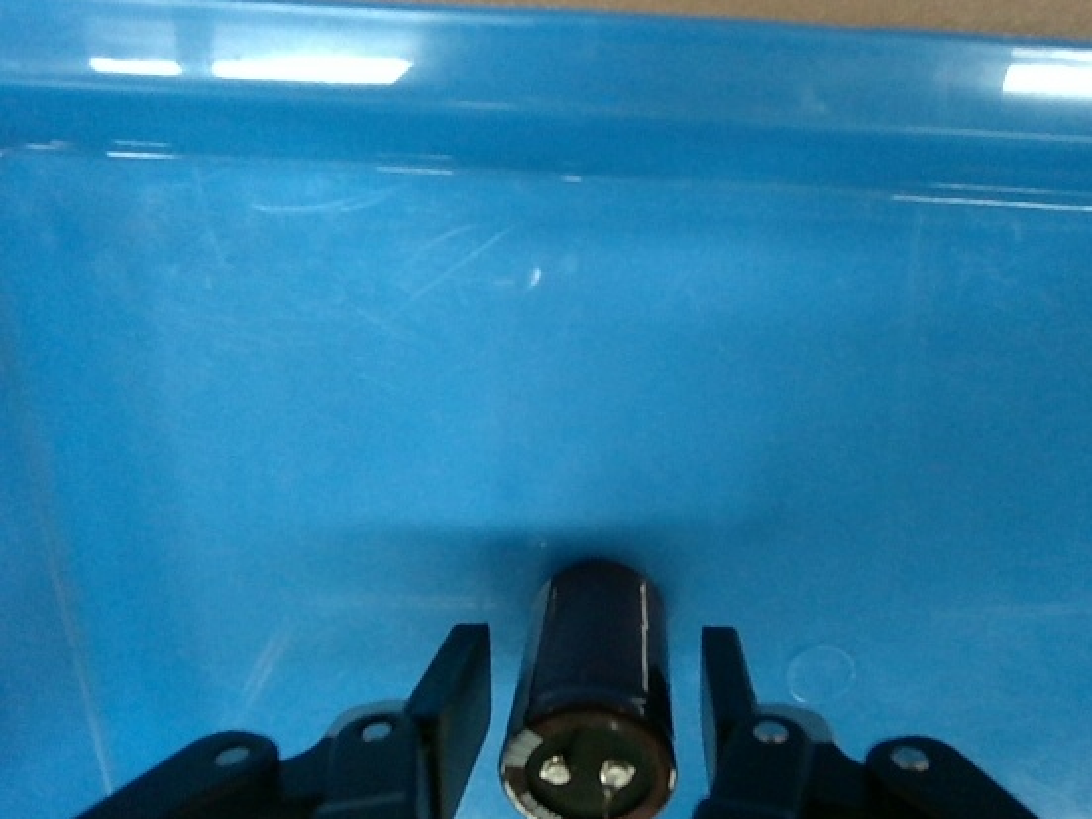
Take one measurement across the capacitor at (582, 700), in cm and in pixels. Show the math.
Physical size ≈ 2.6 cm
Edge pixels: (516, 700), (668, 700)
Apparent size = 668 - 516 = 152 px
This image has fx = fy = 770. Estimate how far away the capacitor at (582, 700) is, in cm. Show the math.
Depth = focal length * physical size / apparent size = 770 * 2.6 / 152 = 13.2 cm
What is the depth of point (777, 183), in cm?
14.2
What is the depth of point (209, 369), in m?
0.15
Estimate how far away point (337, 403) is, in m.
0.16
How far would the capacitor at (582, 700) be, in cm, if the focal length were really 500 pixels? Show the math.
Depth = focal length * physical size / apparent size = 500 * 2.6 / 152 = 8.6 cm
